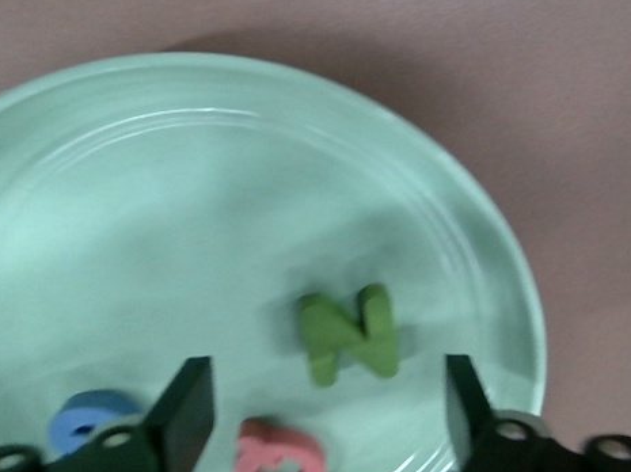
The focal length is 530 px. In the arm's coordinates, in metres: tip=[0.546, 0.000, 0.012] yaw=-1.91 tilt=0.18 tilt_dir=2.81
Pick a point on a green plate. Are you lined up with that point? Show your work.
Green plate: at (135, 214)
Where the gripper would land: (329, 361)
Error right in the image ≈ -0.059 m
Error up in the image ≈ 0.049 m
Image right, in the arm's axes = (cos(yaw), sin(yaw)) = (cos(-1.91), sin(-1.91)) = (-0.333, -0.943)
Image up, in the arm's axes = (-sin(yaw), cos(yaw)) = (0.943, -0.333)
Move = error right · image right + error up · image up = -0.059 · (-0.333, -0.943) + 0.049 · (0.943, -0.333) = (0.066, 0.039) m
Target = tip + move = (0.546, 0.000) + (0.066, 0.039) = (0.612, 0.039) m
Length of the move = √(0.066² + 0.039²) = 0.077 m
Lined up (within 0.02 m)? 0.077 ≥ 0.02, so no
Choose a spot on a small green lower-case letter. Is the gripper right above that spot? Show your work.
Small green lower-case letter: at (327, 327)
Where the gripper would land: (329, 361)
Error right in the image ≈ -0.001 m
Error up in the image ≈ 0.011 m
Image right, in the arm's axes = (cos(yaw), sin(yaw)) = (cos(-1.91), sin(-1.91)) = (-0.333, -0.943)
Image up, in the arm's axes = (-sin(yaw), cos(yaw)) = (0.943, -0.333)
Move = error right · image right + error up · image up = -0.001 · (-0.333, -0.943) + 0.011 · (0.943, -0.333) = (0.011, -0.003) m
Target = tip + move = (0.546, 0.000) + (0.011, -0.003) = (0.557, -0.003) m
Length of the move = √(0.011² + (-0.003)²) = 0.011 m
Lined up (within 0.02 m)? 0.011 < 0.02, so yes
